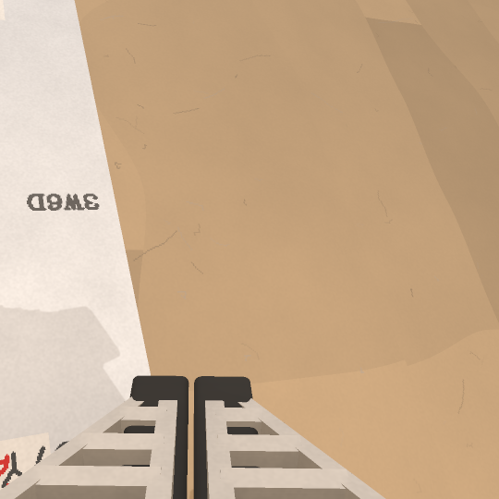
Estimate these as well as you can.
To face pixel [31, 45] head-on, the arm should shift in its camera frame up.
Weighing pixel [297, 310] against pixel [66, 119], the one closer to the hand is pixel [297, 310].
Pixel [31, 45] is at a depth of 155 mm.
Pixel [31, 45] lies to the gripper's left.
